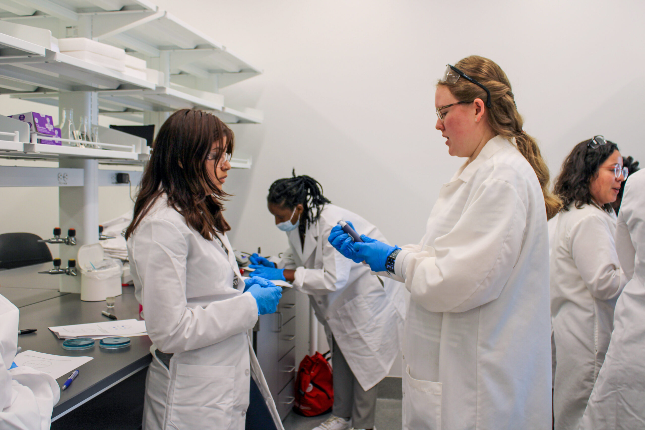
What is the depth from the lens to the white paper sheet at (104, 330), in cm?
145.4
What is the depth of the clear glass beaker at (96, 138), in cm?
169.8
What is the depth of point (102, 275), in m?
1.90
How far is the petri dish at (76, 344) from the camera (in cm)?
130.0
